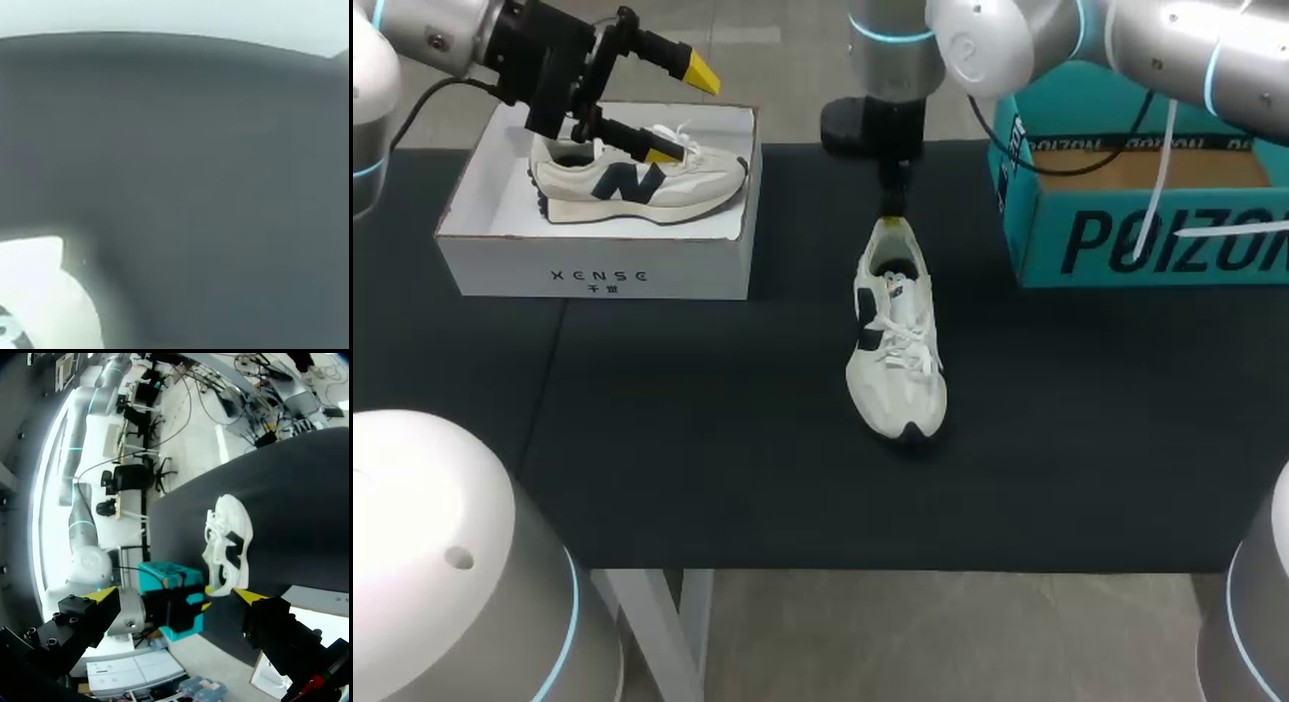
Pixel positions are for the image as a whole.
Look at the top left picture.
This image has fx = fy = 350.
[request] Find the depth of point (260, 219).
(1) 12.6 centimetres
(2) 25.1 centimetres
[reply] 2
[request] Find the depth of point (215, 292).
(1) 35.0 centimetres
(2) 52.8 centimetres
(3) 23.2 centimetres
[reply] 3
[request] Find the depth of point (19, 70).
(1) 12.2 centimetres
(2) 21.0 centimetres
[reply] 2
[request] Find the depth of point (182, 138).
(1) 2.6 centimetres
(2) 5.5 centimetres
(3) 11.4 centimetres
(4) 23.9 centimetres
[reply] 4
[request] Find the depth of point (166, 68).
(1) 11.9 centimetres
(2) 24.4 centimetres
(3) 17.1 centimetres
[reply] 2
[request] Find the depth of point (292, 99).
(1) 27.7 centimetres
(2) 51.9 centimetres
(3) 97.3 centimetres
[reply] 1
